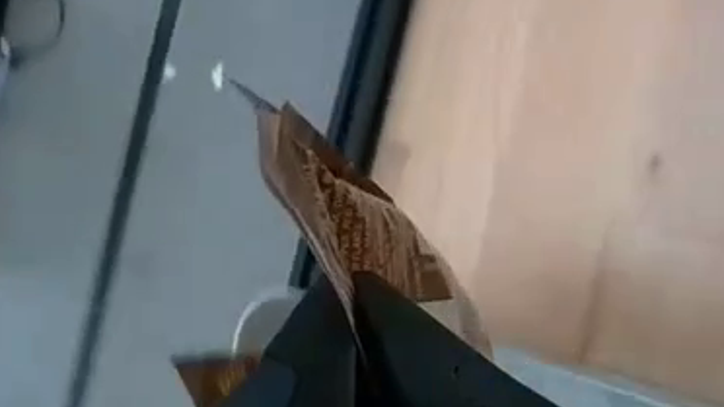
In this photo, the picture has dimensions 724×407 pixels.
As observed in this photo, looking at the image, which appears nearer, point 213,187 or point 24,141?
point 213,187

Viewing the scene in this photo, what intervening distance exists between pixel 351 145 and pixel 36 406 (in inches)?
70.63

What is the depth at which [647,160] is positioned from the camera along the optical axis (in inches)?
10.30

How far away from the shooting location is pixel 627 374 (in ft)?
0.846

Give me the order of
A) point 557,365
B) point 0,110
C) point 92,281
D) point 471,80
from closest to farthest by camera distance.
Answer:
point 557,365 → point 471,80 → point 92,281 → point 0,110

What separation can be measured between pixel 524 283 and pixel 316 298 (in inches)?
8.11

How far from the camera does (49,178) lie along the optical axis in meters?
1.784

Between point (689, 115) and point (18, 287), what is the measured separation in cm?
196.0

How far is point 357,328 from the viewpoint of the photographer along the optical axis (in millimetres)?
83

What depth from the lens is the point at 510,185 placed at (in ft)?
0.939

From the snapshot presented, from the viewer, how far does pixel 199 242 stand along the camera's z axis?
147.4 centimetres

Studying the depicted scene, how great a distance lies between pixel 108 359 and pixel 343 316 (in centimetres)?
168.8

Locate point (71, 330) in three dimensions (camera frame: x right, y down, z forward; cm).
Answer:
(-80.5, 35.1, 167.4)

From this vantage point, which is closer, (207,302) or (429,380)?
(429,380)

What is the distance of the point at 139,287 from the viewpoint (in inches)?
61.27

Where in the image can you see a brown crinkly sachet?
(339, 224)

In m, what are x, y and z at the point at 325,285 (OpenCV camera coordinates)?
(-0.006, 0.012, 0.094)

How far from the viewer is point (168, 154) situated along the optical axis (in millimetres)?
1551
